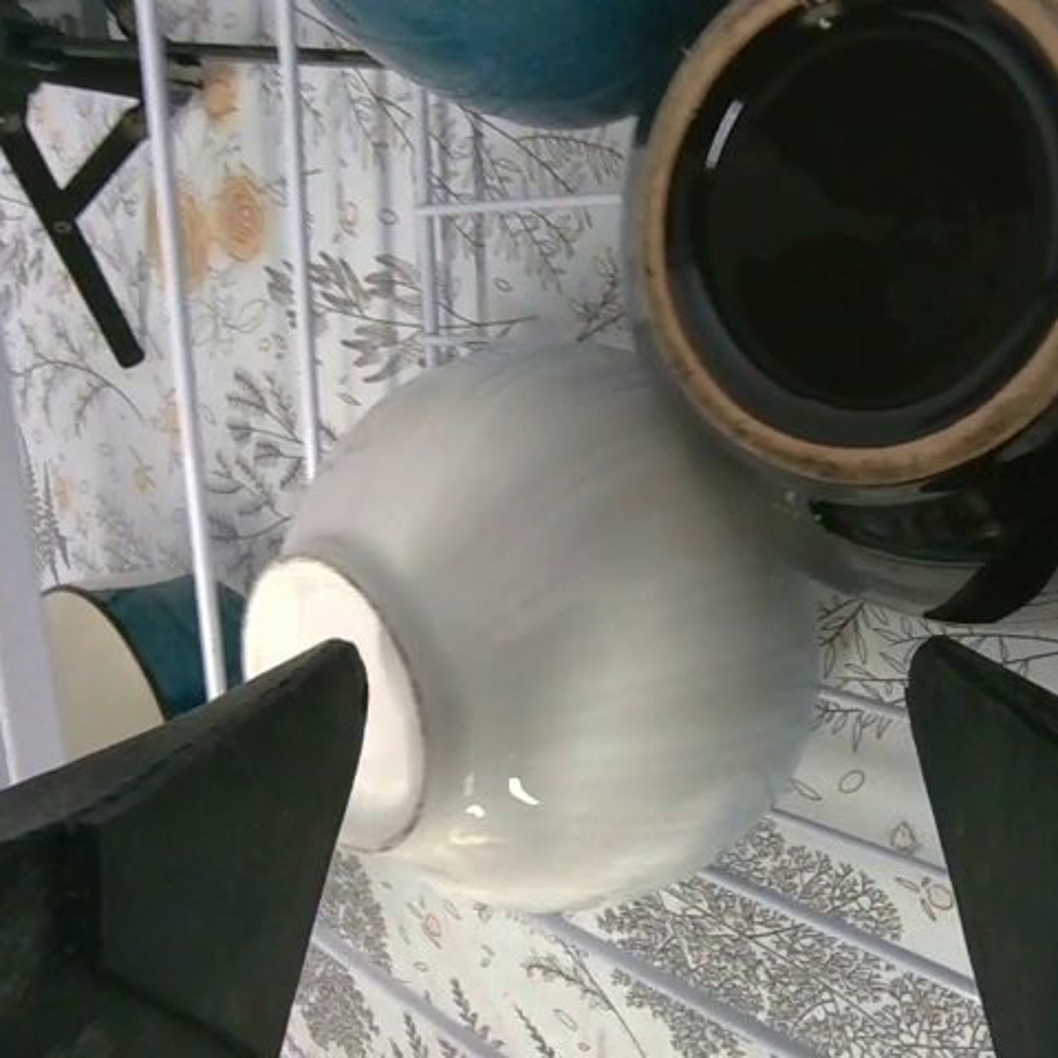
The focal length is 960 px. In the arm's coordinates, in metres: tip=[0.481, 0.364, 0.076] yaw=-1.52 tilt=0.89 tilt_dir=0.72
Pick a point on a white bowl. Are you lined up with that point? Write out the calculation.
White bowl: at (525, 549)
Where the gripper would land if lowered straight down: (641, 654)
Gap right in the image ≈ -0.016 m
Gap up in the image ≈ 0.017 m
Image right, in the arm's axes = (cos(yaw), sin(yaw)) = (cos(-1.52), sin(-1.52)) = (0.051, -0.999)
Image up, in the arm's axes = (-sin(yaw), cos(yaw)) = (0.999, 0.051)
Move = gap right × image right + gap up × image up = -0.016 × (0.051, -0.999) + 0.017 × (0.999, 0.051) = (0.016, 0.017) m
New position = tip + move = (0.481, 0.364) + (0.016, 0.017) = (0.497, 0.381) m
Length of the move = √(0.016² + 0.017²) = 0.023 m
Lined up (within 0.02 m)? 0.023 ≥ 0.02, so no
